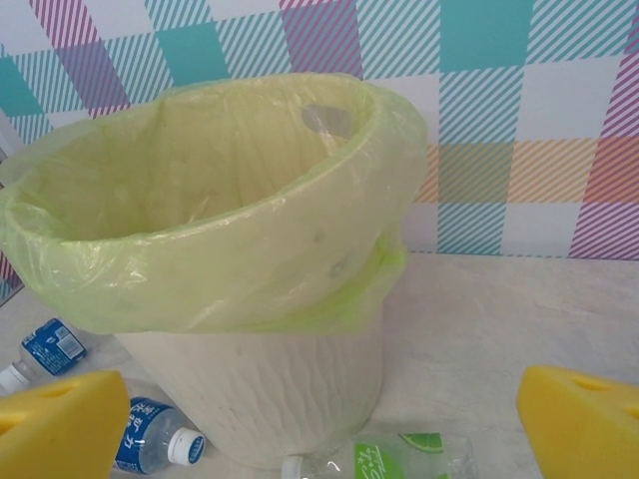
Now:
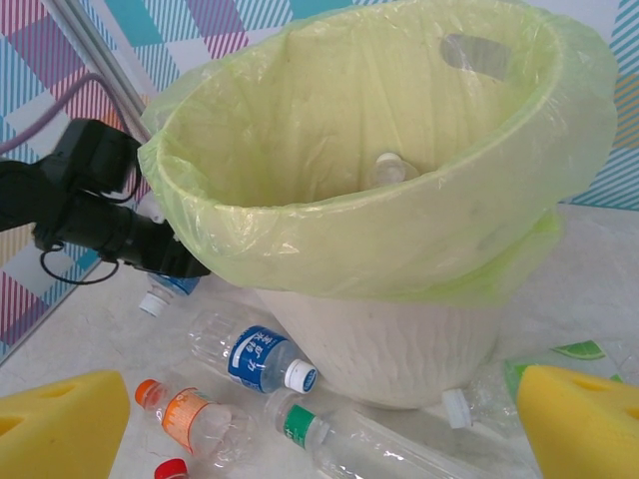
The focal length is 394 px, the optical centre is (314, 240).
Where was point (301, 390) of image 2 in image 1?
[186, 463]
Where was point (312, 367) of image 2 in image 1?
[198, 434]
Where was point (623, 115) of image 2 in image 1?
[460, 175]
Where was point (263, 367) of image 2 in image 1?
[142, 443]
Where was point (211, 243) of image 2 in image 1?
[54, 281]
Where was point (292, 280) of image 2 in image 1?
[144, 314]
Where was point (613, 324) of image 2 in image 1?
[478, 353]
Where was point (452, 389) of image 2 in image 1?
[342, 435]
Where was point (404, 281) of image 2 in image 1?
[258, 306]
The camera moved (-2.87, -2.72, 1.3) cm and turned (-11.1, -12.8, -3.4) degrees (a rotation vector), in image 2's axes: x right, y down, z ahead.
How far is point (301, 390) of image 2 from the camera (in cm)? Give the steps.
Same point in image 1: (186, 463)
Lens distortion: small
Without the rotation = (186, 463) rotated by (11.1, 12.8, 3.4) degrees = (275, 359)
Shift in y = 359 − 390 = -31 px
Pixels from centre = 359 − 240 = 119 px
Depth = (focal length × move down − pixels from centre × move ahead) / shift = (394 × (-2.72) − 119 × 1.3) / (-31) = (-1071.68 − 154.7) / (-31) = -1226.38 / (-31) = 39.6 cm
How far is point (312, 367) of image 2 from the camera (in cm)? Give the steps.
Same point in image 1: (198, 434)
Lens distortion: small
Without the rotation = (198, 434) rotated by (11.1, 12.8, 3.4) degrees = (286, 337)
Shift in y = 337 − 367 = -30 px
Pixels from centre = 337 − 240 = 97 px
Depth = (focal length × move down − pixels from centre × move ahead) / shift = (394 × (-2.72) − 97 × 1.3) / (-30) = (-1071.68 − 126.1) / (-30) = -1197.78 / (-30) = 39.9 cm
